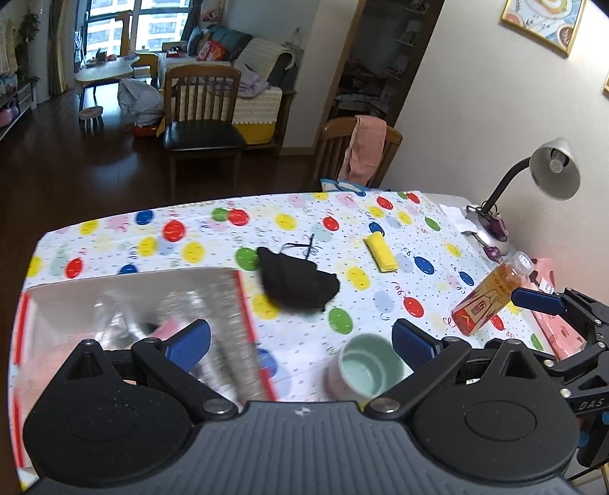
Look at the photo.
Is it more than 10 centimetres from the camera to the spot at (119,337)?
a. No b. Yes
b
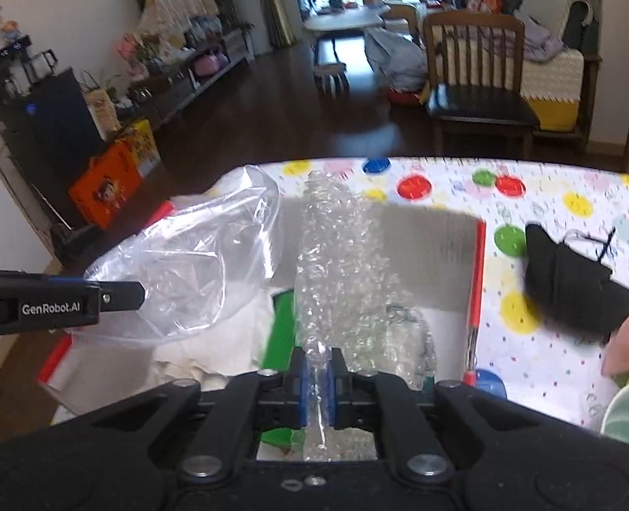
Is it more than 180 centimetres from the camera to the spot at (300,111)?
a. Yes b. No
a
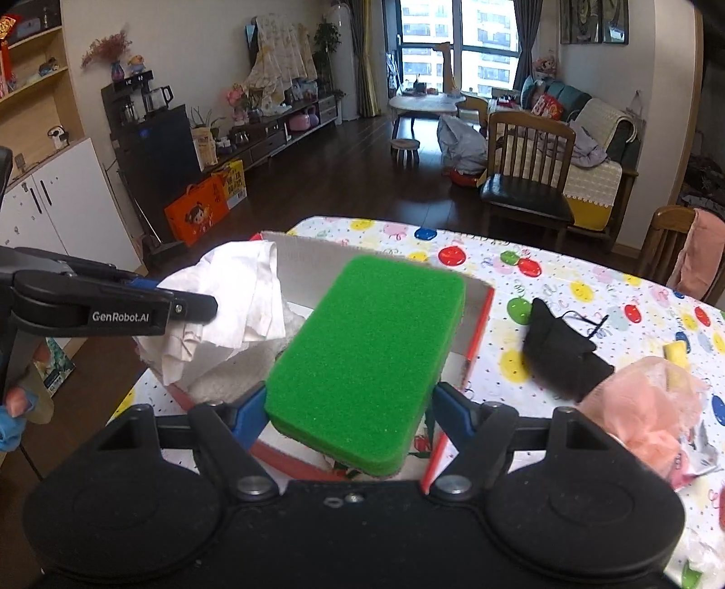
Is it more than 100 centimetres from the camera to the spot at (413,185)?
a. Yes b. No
a
